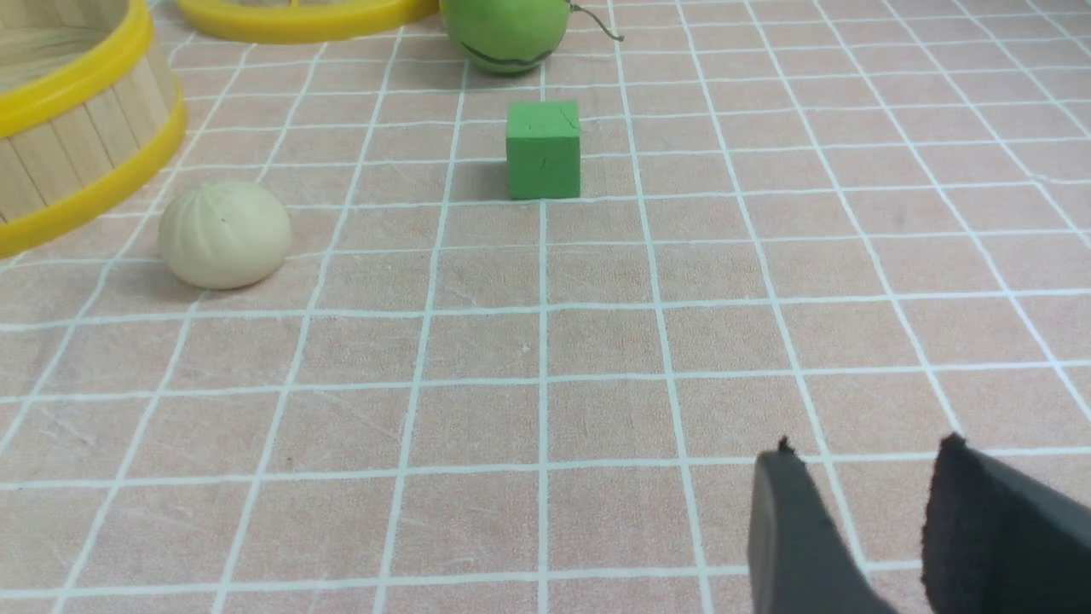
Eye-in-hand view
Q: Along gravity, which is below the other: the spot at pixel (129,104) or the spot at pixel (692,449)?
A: spot at pixel (692,449)
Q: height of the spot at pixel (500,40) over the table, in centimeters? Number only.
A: 3.0
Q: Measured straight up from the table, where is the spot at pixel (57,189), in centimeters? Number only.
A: 2.1
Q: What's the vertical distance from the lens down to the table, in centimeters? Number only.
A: 21.8
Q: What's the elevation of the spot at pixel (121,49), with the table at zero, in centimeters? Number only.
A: 6.3
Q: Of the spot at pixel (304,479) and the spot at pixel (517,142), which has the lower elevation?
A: spot at pixel (304,479)
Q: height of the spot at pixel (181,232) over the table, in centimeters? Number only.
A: 3.2
